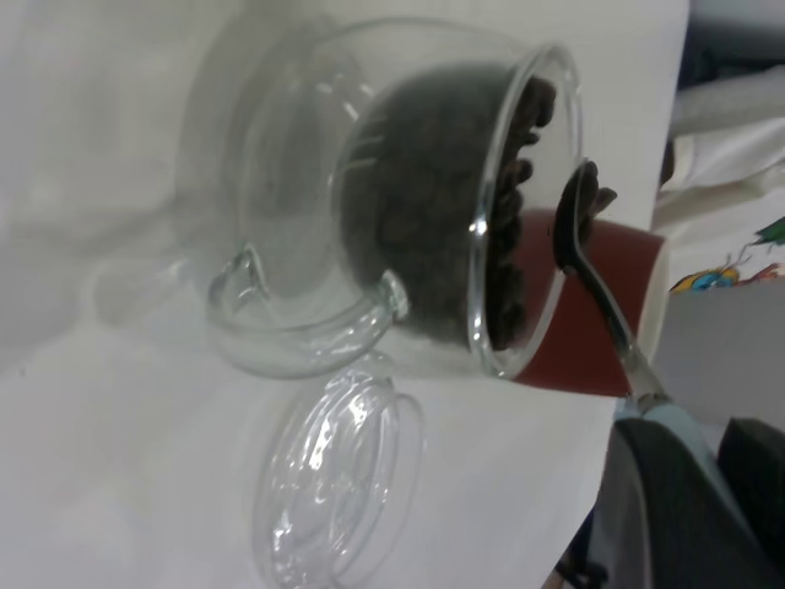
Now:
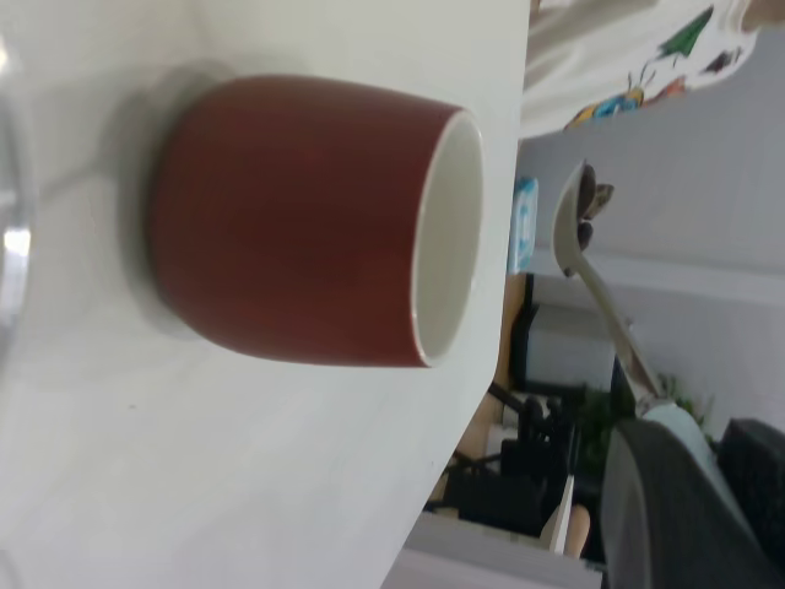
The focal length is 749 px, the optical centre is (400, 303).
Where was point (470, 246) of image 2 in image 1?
[654, 326]
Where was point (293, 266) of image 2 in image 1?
[565, 311]
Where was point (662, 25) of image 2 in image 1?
[762, 216]
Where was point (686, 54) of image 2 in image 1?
[779, 244]
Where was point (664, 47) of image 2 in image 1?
[761, 234]
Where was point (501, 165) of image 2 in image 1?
hidden
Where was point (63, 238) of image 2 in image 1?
hidden
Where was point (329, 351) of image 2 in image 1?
[572, 369]
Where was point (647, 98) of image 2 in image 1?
[741, 279]
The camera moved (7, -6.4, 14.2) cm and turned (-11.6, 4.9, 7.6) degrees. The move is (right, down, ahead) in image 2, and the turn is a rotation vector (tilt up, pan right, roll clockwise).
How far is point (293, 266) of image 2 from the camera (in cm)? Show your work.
Match in image 1: (565, 311)
Lens distortion: small
Without the rotation = (565, 311) rotated by (11.6, -4.9, -7.6) degrees = (491, 141)
Shift in x = 491 − 293 = 198 px
Pixels from centre = 491 − 400 = 91 px
Depth = (focal length × move right − pixels from centre × move ahead) / shift = (749 × 7 − 91 × 14.2) / 198 = (5243 − 1292.2) / 198 = 3950.8 / 198 = 20.0 cm
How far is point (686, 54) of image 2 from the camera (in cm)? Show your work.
Match in image 1: (779, 244)
Lens distortion: small
Without the rotation = (779, 244) rotated by (11.6, -4.9, -7.6) degrees = (695, 46)
Shift in x = 695 − 686 = 9 px, too small to triangulate
Depth by eye ≈ 117.2 cm
